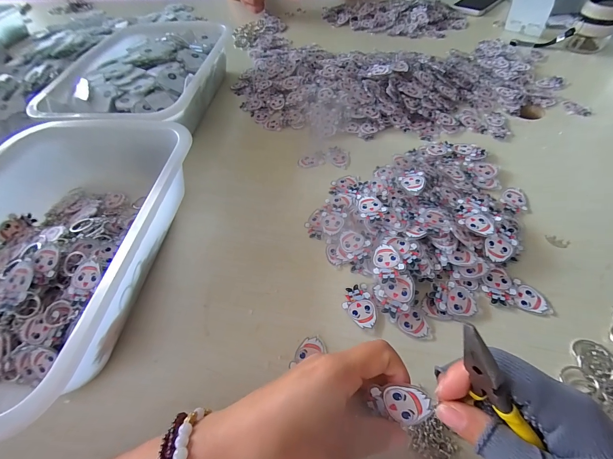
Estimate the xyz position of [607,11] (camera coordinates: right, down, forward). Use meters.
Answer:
(0.548, -0.397, 0.500)

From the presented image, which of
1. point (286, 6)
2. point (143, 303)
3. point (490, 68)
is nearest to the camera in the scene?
point (143, 303)

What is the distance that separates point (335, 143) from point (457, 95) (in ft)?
0.77

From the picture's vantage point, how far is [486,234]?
29.3 centimetres

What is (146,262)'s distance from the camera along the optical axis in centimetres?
30.6

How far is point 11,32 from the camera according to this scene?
0.74 metres

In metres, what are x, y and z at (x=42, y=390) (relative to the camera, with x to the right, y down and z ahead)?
(-0.179, 0.109, 0.186)

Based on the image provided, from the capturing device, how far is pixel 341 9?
733 millimetres

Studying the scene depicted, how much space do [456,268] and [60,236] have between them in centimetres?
43.3

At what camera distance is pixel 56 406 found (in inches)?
9.47

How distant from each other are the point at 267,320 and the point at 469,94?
494 mm

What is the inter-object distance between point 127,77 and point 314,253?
0.42 meters

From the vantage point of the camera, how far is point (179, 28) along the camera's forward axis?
57.4 centimetres

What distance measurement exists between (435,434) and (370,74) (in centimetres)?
50.4

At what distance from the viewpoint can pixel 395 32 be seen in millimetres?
652

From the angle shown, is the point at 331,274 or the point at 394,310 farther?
the point at 331,274

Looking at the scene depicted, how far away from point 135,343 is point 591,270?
0.48 metres

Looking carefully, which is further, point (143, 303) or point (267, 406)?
point (143, 303)

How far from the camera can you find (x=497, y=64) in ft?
1.69

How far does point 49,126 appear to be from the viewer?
39.0 cm

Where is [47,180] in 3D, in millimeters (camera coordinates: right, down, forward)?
(-387, -73, 410)

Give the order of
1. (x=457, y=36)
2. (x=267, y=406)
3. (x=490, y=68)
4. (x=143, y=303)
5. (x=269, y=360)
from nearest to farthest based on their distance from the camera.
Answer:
1. (x=267, y=406)
2. (x=269, y=360)
3. (x=143, y=303)
4. (x=490, y=68)
5. (x=457, y=36)

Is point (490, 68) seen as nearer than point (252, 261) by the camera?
No
